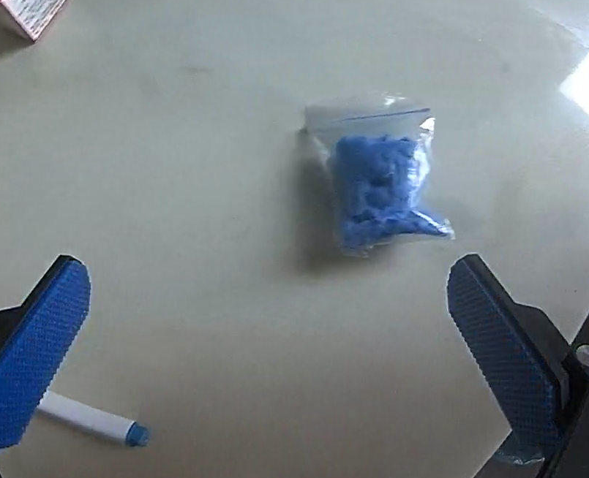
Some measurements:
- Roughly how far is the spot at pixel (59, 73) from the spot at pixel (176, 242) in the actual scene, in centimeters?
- Approx. 12.2 centimeters.
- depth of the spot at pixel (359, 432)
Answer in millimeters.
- Approx. 190 millimeters.
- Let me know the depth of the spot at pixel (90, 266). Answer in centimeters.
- Approx. 20.2 centimeters.
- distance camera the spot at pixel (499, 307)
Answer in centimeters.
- Approx. 9.1 centimeters.
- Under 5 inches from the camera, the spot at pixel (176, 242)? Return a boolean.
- False
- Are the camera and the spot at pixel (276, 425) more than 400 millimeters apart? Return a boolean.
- False
